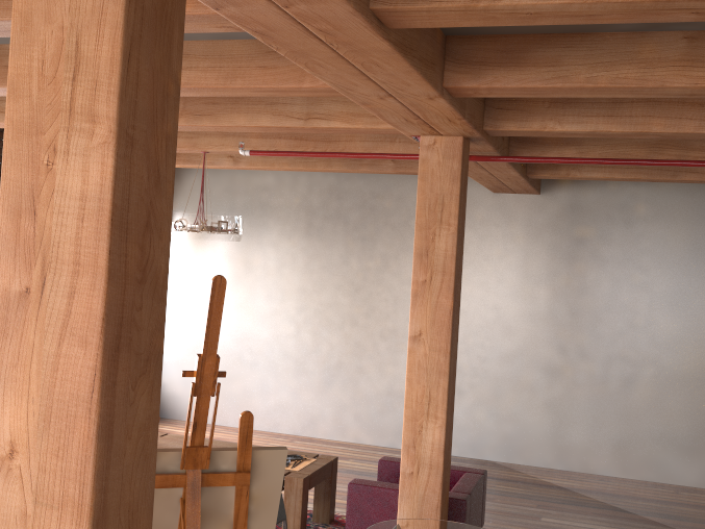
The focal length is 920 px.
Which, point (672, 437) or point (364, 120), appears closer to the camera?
point (364, 120)

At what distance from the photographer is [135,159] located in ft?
6.70

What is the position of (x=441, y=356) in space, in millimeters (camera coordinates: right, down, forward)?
(587, 613, 6212)

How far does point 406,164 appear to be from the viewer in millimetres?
9296

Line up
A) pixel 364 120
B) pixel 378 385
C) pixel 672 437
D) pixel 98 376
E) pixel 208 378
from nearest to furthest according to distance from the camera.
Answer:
pixel 98 376 → pixel 208 378 → pixel 364 120 → pixel 672 437 → pixel 378 385

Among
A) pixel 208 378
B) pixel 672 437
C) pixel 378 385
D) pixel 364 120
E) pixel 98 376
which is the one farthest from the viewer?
pixel 378 385

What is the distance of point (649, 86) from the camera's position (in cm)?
447

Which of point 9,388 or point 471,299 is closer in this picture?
point 9,388

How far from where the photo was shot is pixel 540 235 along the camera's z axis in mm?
10641

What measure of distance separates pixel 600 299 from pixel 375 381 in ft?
9.10

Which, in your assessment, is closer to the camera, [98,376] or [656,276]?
[98,376]

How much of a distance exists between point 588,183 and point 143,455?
9017 millimetres

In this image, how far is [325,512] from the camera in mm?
7669

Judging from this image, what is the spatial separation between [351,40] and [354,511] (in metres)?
4.07

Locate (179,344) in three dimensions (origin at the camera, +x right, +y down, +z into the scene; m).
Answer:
(-2.24, 1.03, 11.88)

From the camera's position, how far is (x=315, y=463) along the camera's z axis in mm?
7461

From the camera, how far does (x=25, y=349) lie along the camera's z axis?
201 cm

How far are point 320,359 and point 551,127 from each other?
595 centimetres

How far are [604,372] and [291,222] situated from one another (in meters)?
4.09

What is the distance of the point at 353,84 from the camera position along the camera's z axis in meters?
4.58

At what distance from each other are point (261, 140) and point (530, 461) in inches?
198

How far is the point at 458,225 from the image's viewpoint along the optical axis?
621 cm

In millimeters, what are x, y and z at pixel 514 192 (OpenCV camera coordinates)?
(1834, -822, 10544)
